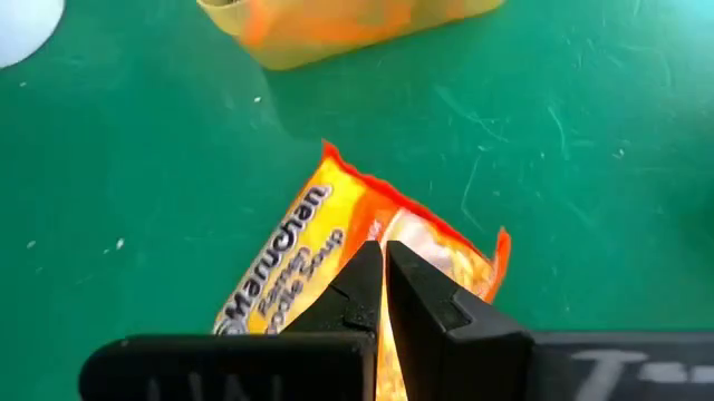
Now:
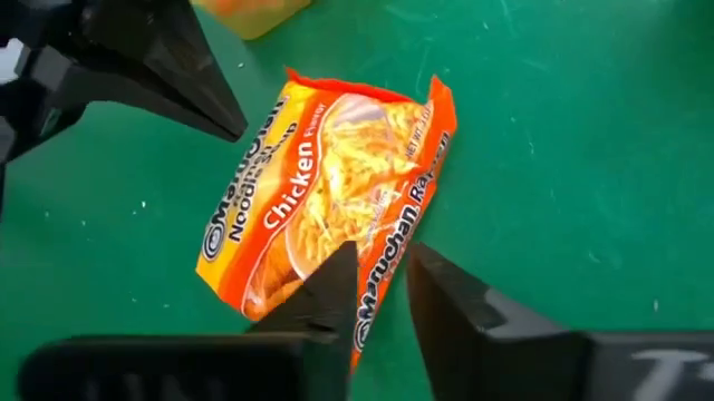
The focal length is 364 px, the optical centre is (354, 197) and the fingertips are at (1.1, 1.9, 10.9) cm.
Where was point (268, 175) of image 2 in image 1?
[308, 293]
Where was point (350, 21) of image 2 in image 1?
[396, 90]
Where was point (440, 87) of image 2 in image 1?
[505, 240]
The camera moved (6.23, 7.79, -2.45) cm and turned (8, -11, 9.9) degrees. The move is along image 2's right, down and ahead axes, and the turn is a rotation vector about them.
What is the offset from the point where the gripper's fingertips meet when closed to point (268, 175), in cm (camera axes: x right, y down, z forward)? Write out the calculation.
Same point in image 1: (308, 293)
Lens distortion: small
Corrected for the turn = (308, 293) rotated by (-8, 11, -9.9) degrees = (400, 350)
Shift in y = 350 - 175 = 175 px
Pixels from centre = 350 - 197 = 153 px
Depth = (focal length * move down - pixels from centre * move ahead) / shift = (364 * 7.79 - 153 * (-2.45)) / 175 = (2835.56 - (-374.85)) / 175 = 3210.41 / 175 = 18.3 cm
Right of the camera = (x - centre x) * depth / focal length = (268 - 354) * 18.3 / 364 = -4.3 cm
Down from the camera = (y - centre y) * depth / focal length = (175 - 197) * 18.3 / 364 = -1.1 cm
From the fingertips = (right, down, depth) - fingertips = (-4.3, -1.1, 18.3) - (1.1, 1.9, 10.9) = (-5.4, -3.0, 7.4) cm
Between the fingers? no
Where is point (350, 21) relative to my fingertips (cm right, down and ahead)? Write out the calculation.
Same point in image 1: (396, 90)
Lens distortion: small
Corrected for the turn = (396, 90) rotated by (-8, 11, -9.9) degrees = (451, 129)
Shift in y = 129 - 21 = 108 px
Pixels from centre = 129 - 197 = -68 px
Depth = (focal length * move down - pixels from centre * move ahead) / shift = (364 * 7.79 - (-68) * (-2.45)) / 108 = (2835.56 - 166.6) / 108 = 2668.96 / 108 = 24.7 cm
Right of the camera = (x - centre x) * depth / focal length = (350 - 354) * 24.7 / 364 = -0.3 cm
Down from the camera = (y - centre y) * depth / focal length = (21 - 197) * 24.7 / 364 = -11.9 cm
From the fingertips = (right, down, depth) - fingertips = (-0.3, -11.9, 24.7) - (1.1, 1.9, 10.9) = (-1.4, -13.8, 13.8) cm
Between the fingers? no
